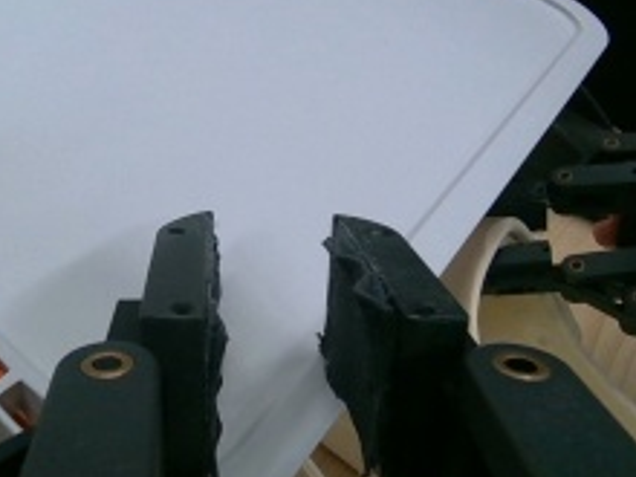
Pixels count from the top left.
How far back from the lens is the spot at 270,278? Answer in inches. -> 4.6 in
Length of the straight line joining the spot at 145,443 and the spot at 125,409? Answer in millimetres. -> 6 mm
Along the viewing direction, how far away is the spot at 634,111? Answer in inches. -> 23.1 in
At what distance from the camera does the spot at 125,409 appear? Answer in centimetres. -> 6.3 cm
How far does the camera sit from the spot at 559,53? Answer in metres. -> 0.224 m
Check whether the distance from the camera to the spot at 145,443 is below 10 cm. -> yep
